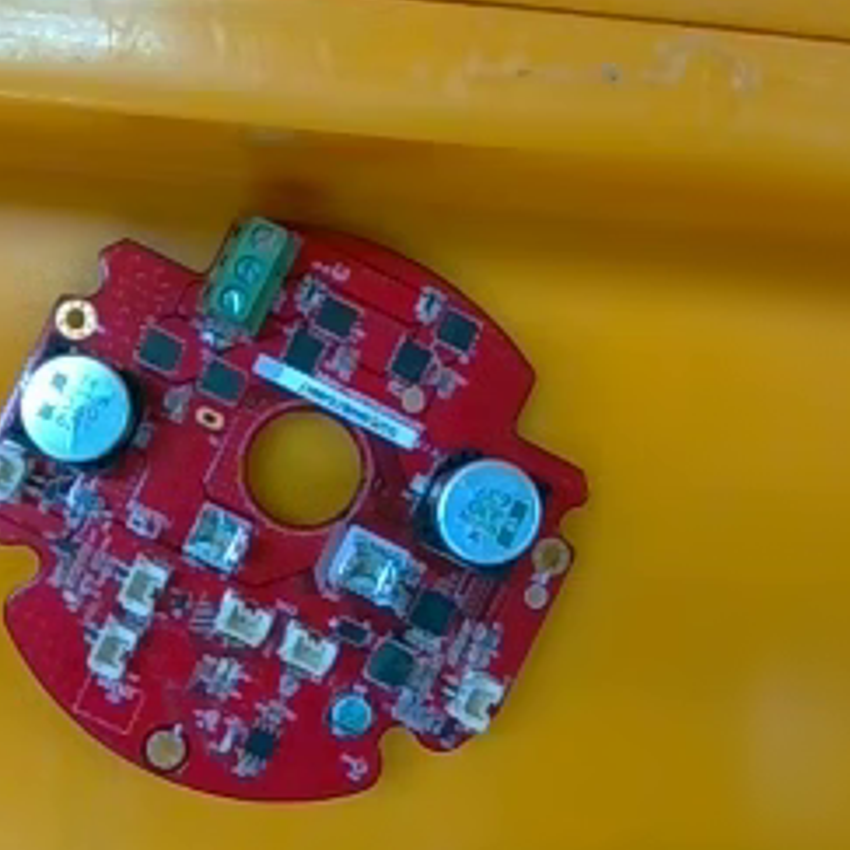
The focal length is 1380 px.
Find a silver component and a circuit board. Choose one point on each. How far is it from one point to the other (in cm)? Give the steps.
Silver component: pixel (64, 404), depth ≈ 19.8 cm
Circuit board: pixel (159, 589), depth ≈ 21.3 cm
Gap in the image plane ≈ 2.9 cm
Depth gap = 21.3 − 19.8 = 1.5 cm
Total distance = √(gap in the image plane² + depth gap²) = √(2.9² + 1.5²) = 3.3 cm
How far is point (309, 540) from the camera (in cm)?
21.9
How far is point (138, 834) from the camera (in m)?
0.236
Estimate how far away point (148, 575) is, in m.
0.213
